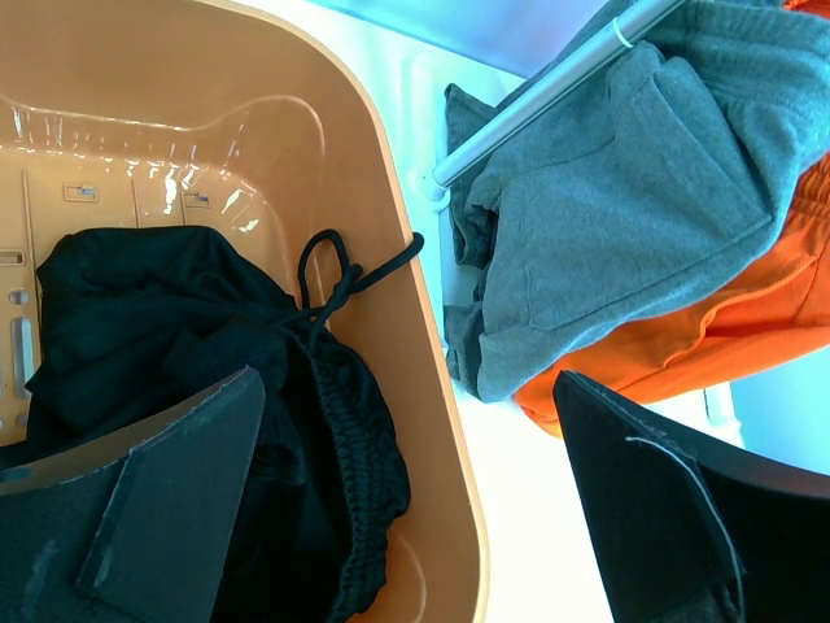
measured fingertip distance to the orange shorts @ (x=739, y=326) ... 329mm
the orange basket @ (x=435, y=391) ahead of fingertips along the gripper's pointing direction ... 72mm
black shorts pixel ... (x=157, y=338)
